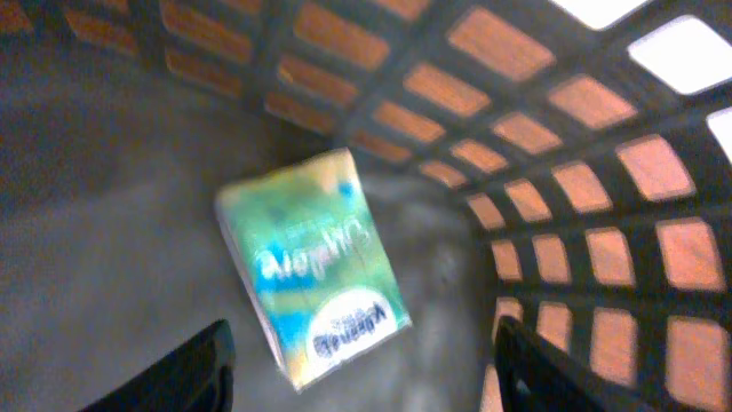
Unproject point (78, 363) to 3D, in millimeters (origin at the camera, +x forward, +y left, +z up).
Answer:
(126, 99, -54)

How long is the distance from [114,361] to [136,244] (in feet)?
0.136

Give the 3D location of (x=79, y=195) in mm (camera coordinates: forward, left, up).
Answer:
(130, 102, 4)

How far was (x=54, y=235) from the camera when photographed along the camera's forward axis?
0.126 metres

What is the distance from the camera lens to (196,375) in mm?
74

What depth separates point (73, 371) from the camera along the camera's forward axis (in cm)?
12.5

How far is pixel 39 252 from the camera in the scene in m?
0.124

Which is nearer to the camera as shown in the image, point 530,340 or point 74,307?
point 530,340

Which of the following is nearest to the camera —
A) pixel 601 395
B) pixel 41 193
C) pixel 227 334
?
pixel 601 395

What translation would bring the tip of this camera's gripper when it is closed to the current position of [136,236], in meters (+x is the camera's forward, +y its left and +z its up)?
(0.041, 0.085, 0.023)

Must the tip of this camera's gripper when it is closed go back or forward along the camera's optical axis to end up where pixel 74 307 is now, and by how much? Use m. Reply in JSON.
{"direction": "forward", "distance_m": 0.032}

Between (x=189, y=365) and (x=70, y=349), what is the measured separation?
8.8 cm

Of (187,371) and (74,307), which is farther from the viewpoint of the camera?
(74,307)

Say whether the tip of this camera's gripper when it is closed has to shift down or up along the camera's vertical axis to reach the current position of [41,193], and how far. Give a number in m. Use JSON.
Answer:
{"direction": "up", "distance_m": 0.038}

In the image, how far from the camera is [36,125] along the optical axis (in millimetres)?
127

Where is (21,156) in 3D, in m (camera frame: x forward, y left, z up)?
(0.124, 0.117, 0.017)

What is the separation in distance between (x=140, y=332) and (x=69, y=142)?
0.072 meters

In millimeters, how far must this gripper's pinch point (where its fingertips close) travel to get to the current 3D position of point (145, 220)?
97

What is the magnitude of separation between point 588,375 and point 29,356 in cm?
16.1

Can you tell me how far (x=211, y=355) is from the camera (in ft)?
0.266

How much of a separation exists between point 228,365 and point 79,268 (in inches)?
3.06

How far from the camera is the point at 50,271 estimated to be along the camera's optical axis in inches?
4.93

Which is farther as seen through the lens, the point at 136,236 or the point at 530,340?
the point at 136,236

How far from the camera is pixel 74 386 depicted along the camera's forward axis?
0.410 ft

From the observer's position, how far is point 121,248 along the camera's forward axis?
134mm

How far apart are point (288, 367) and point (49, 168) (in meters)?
0.107

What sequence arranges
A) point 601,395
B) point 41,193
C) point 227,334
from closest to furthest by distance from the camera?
point 601,395, point 227,334, point 41,193
